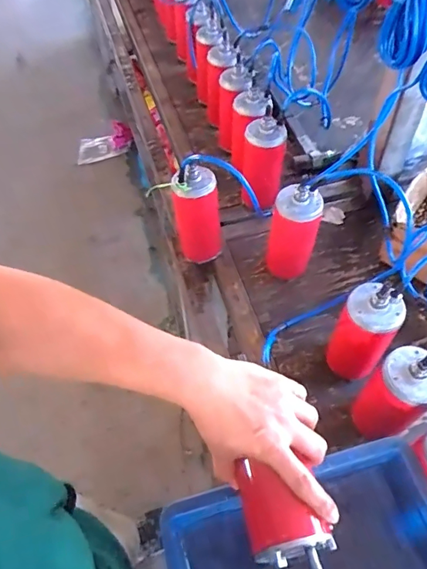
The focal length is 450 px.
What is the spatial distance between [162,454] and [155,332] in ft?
3.61

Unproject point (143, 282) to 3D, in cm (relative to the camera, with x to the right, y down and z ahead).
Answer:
(-26.6, -0.8, 170.2)

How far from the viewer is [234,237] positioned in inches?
34.52

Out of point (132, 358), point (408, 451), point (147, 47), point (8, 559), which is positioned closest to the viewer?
point (8, 559)

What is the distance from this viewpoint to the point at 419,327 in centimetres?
76.3

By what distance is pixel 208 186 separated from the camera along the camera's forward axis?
0.73 m

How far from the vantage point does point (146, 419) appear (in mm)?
1457

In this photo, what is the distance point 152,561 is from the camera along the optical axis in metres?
1.22

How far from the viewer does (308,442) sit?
445 mm

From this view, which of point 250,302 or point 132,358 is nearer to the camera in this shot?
point 132,358

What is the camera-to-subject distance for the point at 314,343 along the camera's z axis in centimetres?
74.8

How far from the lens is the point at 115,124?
2066 mm

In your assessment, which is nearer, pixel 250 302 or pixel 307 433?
pixel 307 433

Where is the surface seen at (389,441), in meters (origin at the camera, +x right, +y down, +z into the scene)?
(0.202, 0.180, 0.516)

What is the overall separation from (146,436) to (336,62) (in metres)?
1.17

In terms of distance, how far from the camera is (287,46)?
3.332 ft

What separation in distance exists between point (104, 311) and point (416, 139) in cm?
77.7

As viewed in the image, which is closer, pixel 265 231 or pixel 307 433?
pixel 307 433

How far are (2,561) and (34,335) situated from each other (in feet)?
0.55

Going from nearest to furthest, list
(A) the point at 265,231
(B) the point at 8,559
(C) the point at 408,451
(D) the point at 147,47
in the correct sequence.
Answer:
(B) the point at 8,559
(C) the point at 408,451
(A) the point at 265,231
(D) the point at 147,47

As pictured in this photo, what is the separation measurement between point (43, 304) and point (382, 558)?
0.47 metres

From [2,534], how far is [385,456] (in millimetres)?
399

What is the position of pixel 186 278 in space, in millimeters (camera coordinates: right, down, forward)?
(-49, -11, 819)
